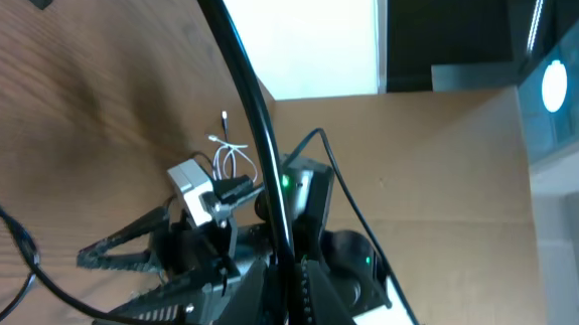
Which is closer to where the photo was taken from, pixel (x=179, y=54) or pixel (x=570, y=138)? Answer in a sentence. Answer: Pixel (x=179, y=54) and pixel (x=570, y=138) differ in depth, and the closer of them is pixel (x=179, y=54).
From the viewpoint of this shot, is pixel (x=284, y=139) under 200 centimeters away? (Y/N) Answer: Y.
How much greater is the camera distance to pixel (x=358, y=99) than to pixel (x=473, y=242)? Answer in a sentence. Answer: Behind pixel (x=473, y=242), at a greater camera distance, sits pixel (x=358, y=99), by 18.4 centimeters.
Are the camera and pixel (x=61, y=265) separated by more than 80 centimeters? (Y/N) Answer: N.
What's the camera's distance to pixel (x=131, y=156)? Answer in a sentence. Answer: Relative to the camera, pixel (x=131, y=156) sits at a depth of 49.4 centimeters.
